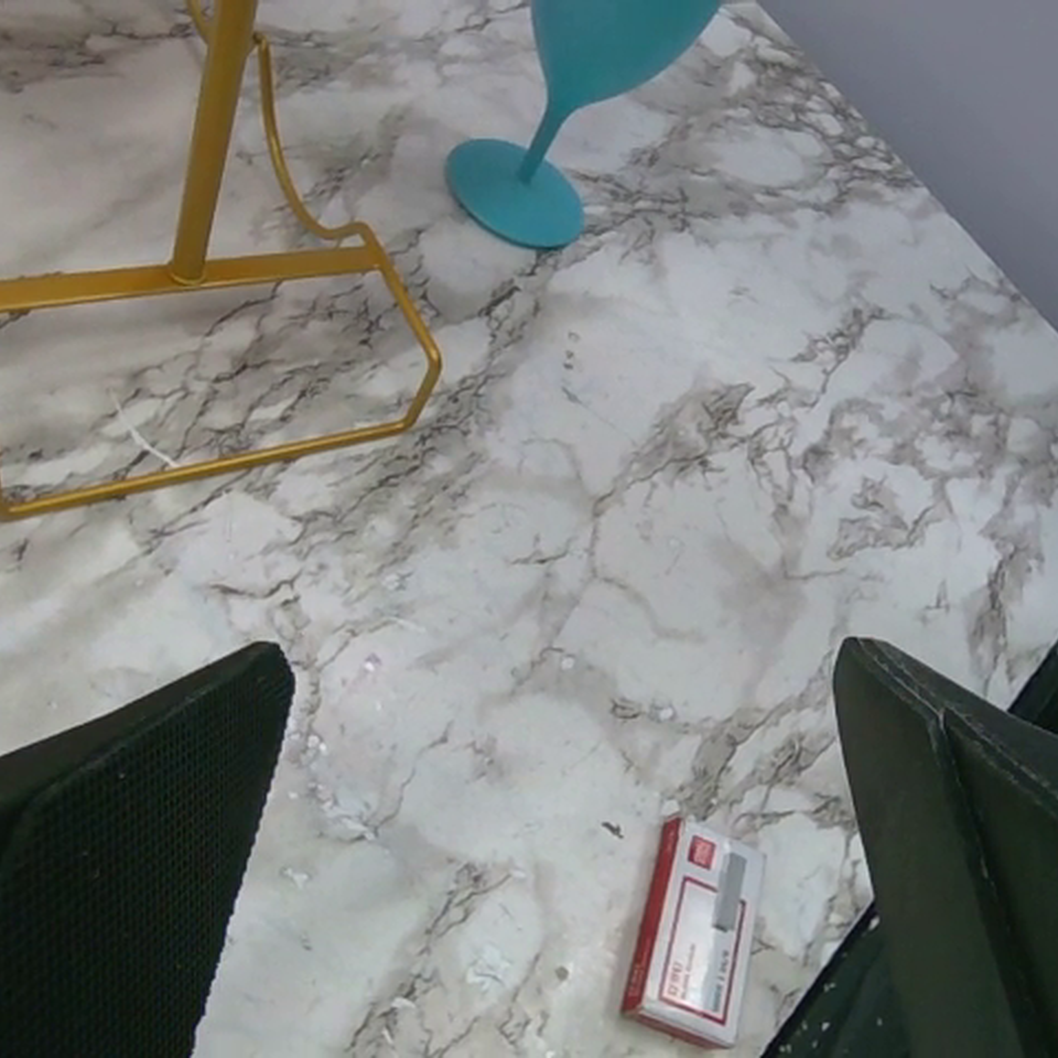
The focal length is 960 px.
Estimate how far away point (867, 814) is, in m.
0.135
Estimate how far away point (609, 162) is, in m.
0.536
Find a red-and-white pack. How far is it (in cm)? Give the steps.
Position in the image: (684, 992)
Edge pixels: (641, 921), (751, 946)
Span in pixels = sqrt((751 - 641)^2 + (946 - 921)^2) = 113 px
Real span ≈ 4.0 cm
Depth = focal length * real span / span in pixels = 960 * 4.0 / 113 = 34.0 cm
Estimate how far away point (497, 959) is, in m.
0.310
